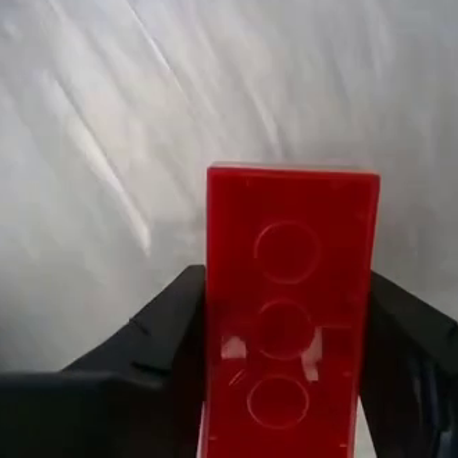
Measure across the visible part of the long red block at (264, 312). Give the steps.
Real size ≈ 3.0 cm
Edge pixels: (208, 311), (366, 315)
Size in pixels = √((366 − 208)² + (315 − 311)²) = 158 px
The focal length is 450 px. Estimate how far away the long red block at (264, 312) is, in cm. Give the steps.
Distance = focal length × real size / size in pixels = 450 × 3.0 / 158 = 8.5 cm
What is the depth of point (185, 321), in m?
0.075
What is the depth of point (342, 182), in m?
0.080
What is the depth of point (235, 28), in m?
0.136
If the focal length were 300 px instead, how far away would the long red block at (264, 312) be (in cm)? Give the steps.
Distance = focal length × real size / size in pixels = 300 × 3.0 / 158 = 5.7 cm
